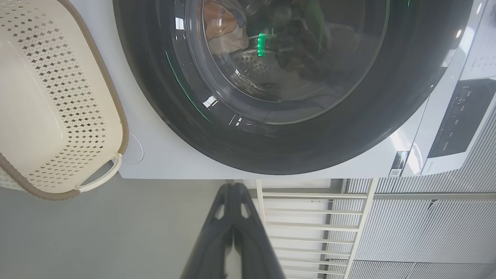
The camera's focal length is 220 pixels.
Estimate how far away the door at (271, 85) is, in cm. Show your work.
Actual size ≈ 43.6 cm
Opposite edges: (139, 85), (434, 85)
Size in the image = 434 - 139 = 295 px
Distance = focal length · actual size / size in the image = 220 · 43.6 / 295 = 32.5 cm
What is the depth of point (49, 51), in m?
0.356
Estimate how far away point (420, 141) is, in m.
0.368
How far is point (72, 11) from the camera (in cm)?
31.8
